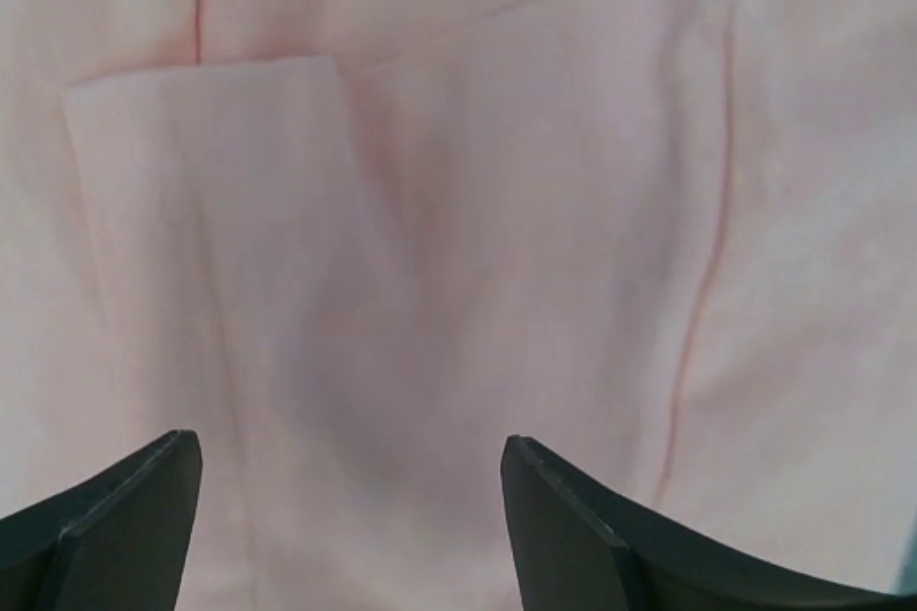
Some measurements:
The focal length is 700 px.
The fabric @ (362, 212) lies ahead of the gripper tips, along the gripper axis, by 6.1cm.
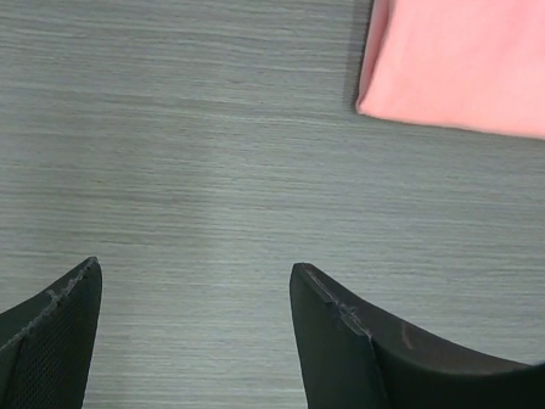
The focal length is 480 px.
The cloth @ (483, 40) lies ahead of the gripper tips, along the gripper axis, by 23.2cm.
